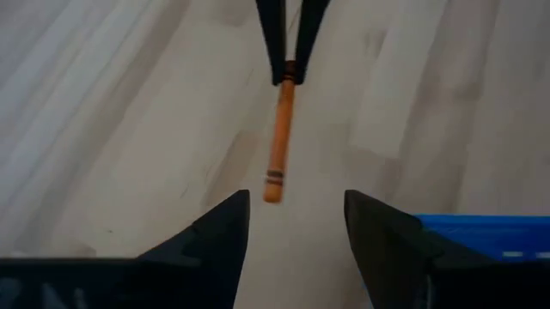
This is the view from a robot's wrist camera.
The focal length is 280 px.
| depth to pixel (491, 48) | 262 mm |
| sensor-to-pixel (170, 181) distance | 239 mm |
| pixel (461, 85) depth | 251 mm |
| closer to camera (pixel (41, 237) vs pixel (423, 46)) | pixel (41, 237) |
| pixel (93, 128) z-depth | 262 mm |
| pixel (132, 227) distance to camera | 228 mm |
